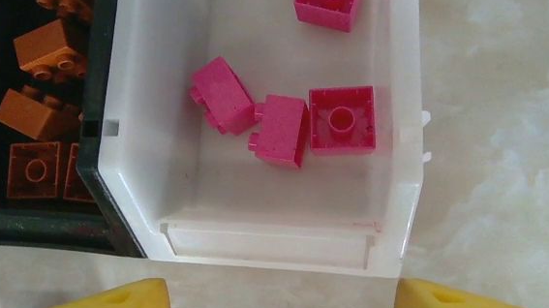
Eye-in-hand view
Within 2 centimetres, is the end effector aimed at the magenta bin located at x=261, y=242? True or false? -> false
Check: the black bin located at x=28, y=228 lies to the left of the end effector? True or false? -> true
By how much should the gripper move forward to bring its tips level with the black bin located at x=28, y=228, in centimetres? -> I'd say 8.9 centimetres.
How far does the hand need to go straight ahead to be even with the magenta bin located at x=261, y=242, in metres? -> Still 0.067 metres.
